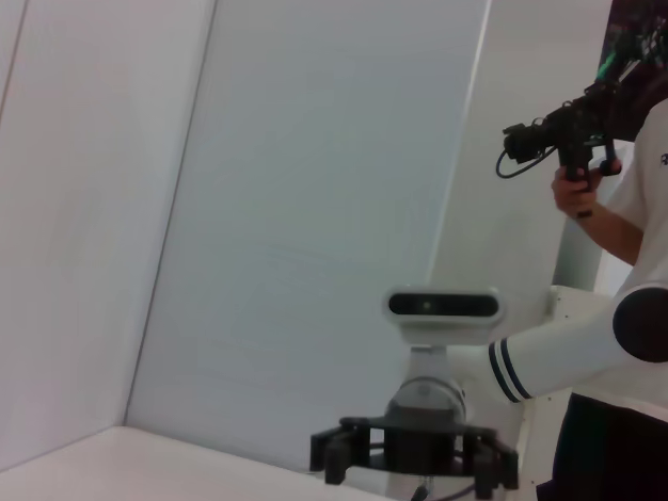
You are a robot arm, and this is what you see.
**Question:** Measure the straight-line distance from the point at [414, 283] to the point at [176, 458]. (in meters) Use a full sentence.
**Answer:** The distance from the point at [414, 283] to the point at [176, 458] is 0.395 meters.

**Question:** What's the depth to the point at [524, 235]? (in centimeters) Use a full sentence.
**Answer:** Measured from the camera, the point at [524, 235] is 191.2 centimeters away.

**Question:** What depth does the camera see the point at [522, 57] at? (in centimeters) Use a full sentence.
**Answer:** The point at [522, 57] has a depth from the camera of 197.1 centimeters.

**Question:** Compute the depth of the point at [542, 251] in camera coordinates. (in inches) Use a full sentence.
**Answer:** The z-distance from the camera to the point at [542, 251] is 74.7 inches.

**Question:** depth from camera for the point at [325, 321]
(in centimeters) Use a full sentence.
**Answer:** Along the camera's viewing axis, the point at [325, 321] is 89.5 centimeters out.

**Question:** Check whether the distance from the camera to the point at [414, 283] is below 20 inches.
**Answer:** no

